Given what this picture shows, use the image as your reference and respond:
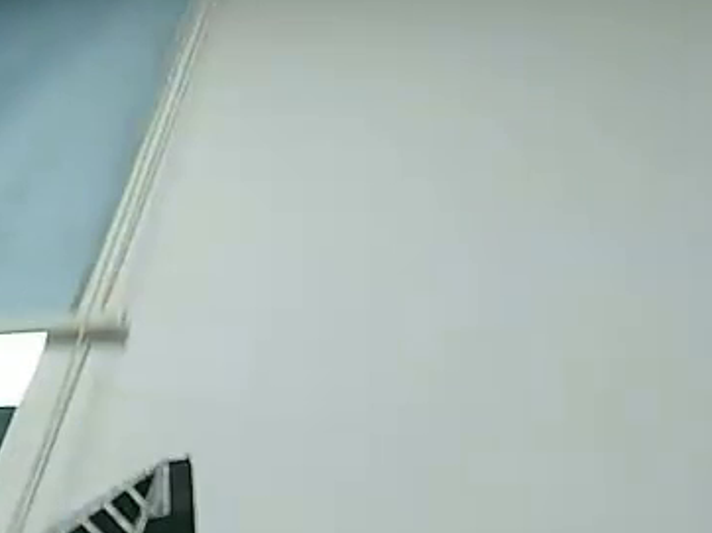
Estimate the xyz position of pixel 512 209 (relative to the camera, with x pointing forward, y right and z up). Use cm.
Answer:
(75.8, 12.7, 4.6)

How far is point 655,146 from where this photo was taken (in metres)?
0.794

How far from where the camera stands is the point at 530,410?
1.972 ft

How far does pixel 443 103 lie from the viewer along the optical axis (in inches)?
34.78

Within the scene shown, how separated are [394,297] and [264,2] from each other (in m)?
0.524

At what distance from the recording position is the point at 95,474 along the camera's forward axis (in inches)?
23.47

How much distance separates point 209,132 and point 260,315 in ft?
0.891

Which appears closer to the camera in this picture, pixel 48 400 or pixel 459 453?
pixel 459 453

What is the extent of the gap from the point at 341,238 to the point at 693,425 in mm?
309

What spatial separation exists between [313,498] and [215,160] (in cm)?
40.2

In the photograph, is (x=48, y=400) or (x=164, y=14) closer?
(x=48, y=400)

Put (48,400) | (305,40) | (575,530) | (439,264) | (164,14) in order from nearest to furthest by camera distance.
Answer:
(575,530) → (48,400) → (439,264) → (305,40) → (164,14)

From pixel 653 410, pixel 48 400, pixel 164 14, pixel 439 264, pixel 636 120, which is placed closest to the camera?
pixel 653 410

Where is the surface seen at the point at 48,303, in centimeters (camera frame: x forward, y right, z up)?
(74.8, -26.7, -3.2)

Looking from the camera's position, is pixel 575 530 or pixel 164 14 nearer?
pixel 575 530

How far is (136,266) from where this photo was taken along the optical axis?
2.491 ft

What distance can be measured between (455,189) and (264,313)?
20.5 centimetres

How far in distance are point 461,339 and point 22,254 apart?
418mm

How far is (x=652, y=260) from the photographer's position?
0.693m

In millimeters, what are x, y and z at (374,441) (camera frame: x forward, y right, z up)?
(596, 13, -118)

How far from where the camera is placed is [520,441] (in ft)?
1.914

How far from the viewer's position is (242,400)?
63.6 cm

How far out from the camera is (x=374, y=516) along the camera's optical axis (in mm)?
554
